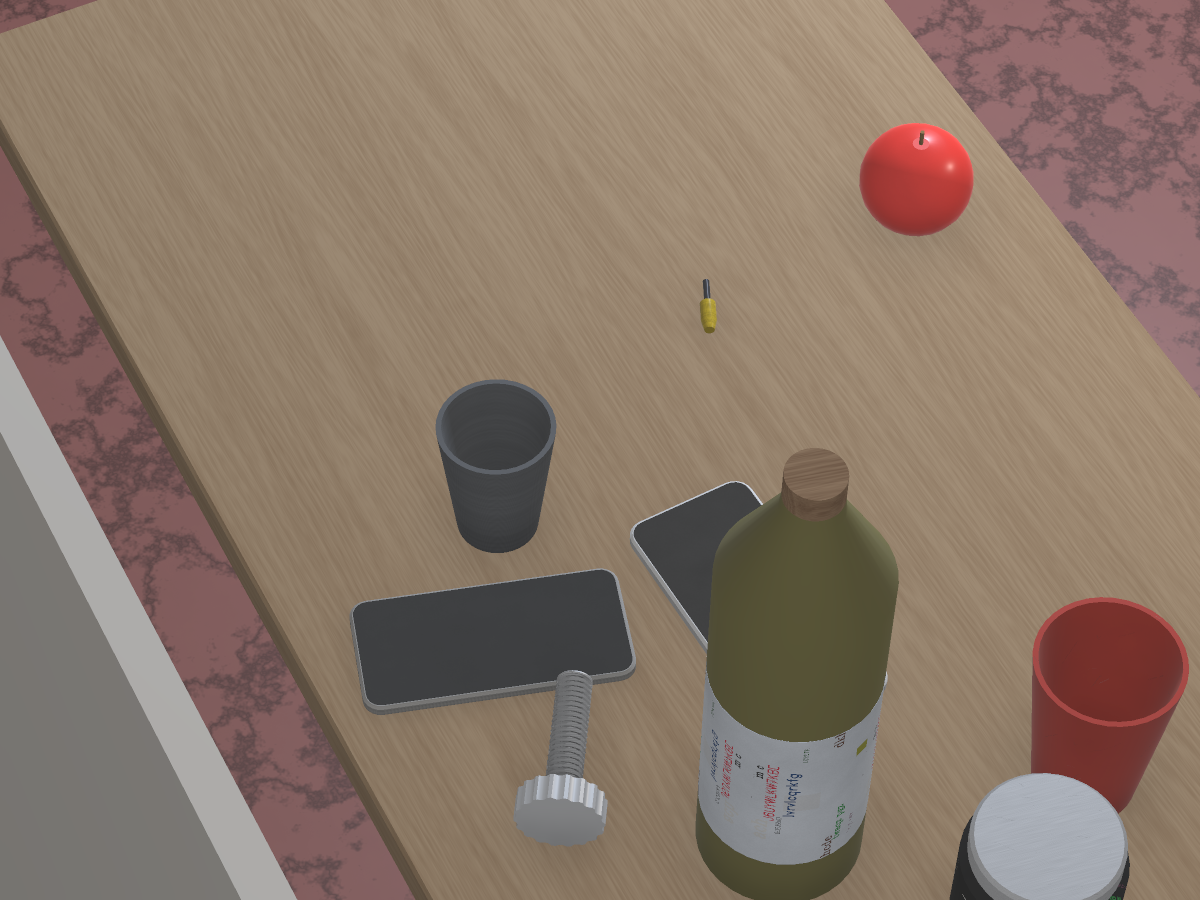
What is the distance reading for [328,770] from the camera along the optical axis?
2685mm

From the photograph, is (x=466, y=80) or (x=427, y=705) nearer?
(x=427, y=705)

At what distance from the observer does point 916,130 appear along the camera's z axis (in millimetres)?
1994

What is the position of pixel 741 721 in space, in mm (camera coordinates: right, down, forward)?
(68, 131, 1623)

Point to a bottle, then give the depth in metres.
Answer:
(794, 686), 1.581 metres

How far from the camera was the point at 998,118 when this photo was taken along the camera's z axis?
313.0 centimetres

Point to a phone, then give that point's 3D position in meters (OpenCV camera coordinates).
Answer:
(490, 640), at (-0.060, 0.104, 1.831)

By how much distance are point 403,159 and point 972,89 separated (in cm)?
120.3

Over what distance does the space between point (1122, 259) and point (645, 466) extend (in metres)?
1.210

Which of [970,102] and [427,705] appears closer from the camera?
[427,705]

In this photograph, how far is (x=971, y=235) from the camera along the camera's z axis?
2.026 meters

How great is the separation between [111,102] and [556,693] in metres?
0.534

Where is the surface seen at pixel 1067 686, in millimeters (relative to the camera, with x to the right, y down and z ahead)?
(247, 125, 1770)

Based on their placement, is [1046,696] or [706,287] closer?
[1046,696]

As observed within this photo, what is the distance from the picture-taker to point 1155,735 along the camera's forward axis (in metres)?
1.706

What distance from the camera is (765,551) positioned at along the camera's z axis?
1548 mm

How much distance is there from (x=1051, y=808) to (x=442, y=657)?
1.184 feet

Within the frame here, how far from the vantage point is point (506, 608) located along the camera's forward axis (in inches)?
72.59

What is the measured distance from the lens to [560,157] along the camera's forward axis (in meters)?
2.060
